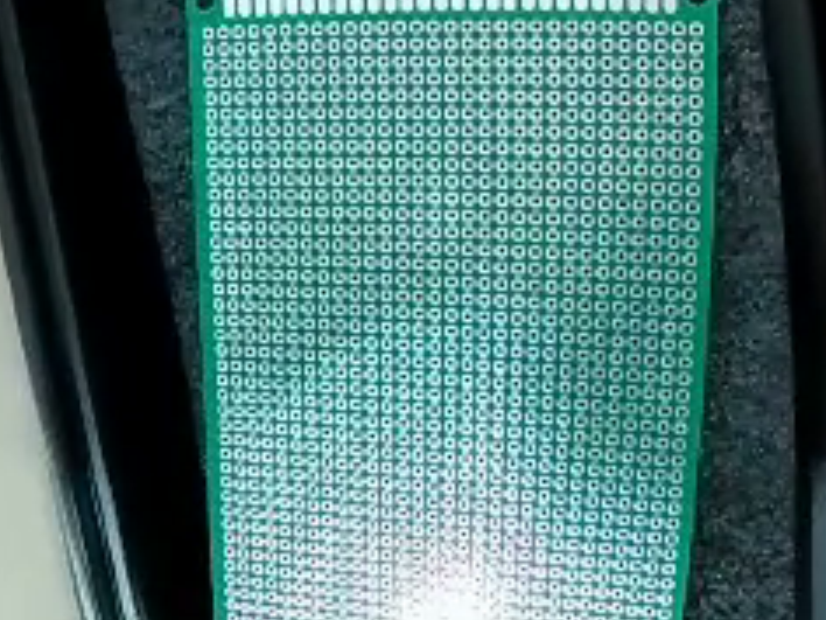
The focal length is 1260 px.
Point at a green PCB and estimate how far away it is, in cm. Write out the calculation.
Position in the image: (456, 166)
Edge pixels: (203, 343), (700, 354)
Apparent size = sqrt((700 - 203)**2 + (354 - 343)**2) = 497 px
Real size ~ 7.8 cm
Depth = focal length * real size / apparent size = 1260 * 7.8 / 497 = 19.8 cm
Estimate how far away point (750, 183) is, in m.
0.169
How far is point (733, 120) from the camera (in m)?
0.167
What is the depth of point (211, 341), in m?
0.203
